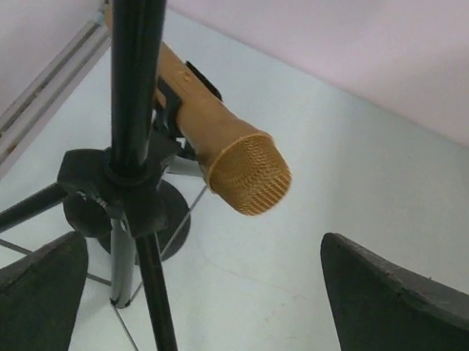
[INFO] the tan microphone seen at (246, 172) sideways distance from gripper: right 2.6 cm
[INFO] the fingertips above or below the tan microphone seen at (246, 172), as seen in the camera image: below
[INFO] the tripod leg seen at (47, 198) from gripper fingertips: 14.2 cm
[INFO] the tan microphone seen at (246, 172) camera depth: 24.5 cm
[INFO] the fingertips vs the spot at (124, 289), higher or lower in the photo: higher
